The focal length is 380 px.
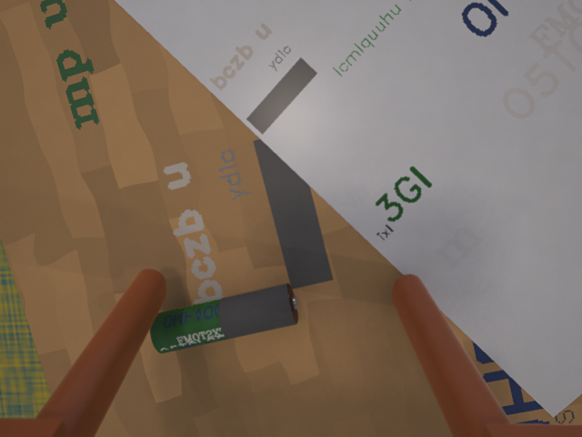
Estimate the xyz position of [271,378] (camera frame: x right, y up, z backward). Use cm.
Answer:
(-0.7, -6.0, -14.2)

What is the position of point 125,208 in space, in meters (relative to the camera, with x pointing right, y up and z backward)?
(-0.061, 0.004, -0.140)

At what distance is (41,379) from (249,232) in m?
0.105

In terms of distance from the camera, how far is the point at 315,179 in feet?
0.435

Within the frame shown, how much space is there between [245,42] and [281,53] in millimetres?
13

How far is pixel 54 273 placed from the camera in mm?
145

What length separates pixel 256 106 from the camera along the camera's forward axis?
0.132 meters

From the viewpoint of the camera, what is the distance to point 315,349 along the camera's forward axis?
0.456 ft

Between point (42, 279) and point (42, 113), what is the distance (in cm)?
6.3

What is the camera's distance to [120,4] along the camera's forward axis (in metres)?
0.132

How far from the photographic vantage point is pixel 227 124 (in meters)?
0.133

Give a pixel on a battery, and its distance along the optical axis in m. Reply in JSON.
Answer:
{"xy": [225, 319], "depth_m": 0.126}

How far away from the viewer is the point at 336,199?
0.133 meters

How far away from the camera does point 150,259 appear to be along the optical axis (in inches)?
5.56

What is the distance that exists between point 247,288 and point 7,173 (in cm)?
10.1
